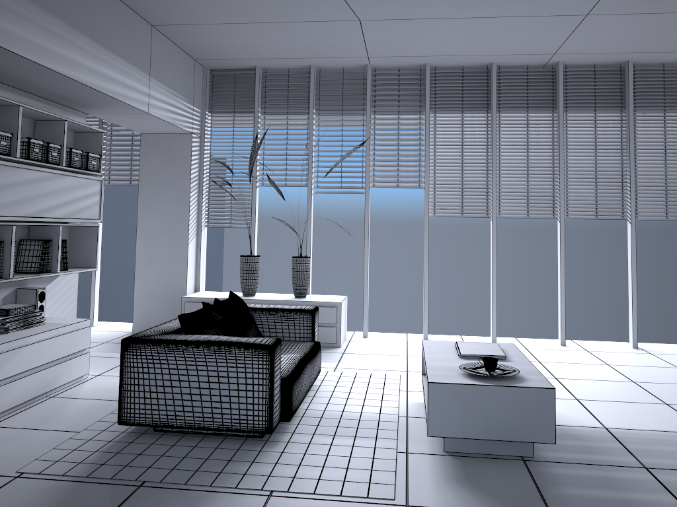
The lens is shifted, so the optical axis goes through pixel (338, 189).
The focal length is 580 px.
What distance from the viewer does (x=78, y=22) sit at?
13.9 feet

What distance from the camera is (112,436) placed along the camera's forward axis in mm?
3257

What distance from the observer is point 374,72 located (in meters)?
6.70

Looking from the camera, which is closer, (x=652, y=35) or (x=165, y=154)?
(x=652, y=35)

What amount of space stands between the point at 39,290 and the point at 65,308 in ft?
2.37

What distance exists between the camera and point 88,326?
4482mm

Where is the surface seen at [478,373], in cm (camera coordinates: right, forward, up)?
(77, 318, -101)

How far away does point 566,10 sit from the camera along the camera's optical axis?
4892 millimetres

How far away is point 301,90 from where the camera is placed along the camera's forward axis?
700cm

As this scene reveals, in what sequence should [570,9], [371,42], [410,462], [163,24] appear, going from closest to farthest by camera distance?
[410,462]
[570,9]
[163,24]
[371,42]

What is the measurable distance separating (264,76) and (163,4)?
2.22 meters

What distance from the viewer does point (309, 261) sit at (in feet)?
20.3

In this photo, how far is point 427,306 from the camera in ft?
20.8

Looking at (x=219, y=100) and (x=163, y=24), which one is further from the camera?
(x=219, y=100)

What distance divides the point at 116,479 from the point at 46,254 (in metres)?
2.32

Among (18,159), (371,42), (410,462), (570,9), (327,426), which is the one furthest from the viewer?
(371,42)

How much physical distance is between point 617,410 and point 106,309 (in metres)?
12.3

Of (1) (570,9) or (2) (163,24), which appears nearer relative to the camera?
(1) (570,9)

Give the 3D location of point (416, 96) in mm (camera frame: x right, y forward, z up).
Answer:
(893, 6642, 1059)

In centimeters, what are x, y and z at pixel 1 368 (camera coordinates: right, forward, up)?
(-203, 352, -109)

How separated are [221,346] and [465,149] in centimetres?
415

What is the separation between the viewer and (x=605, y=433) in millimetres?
3466

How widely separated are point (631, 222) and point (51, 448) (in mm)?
5619
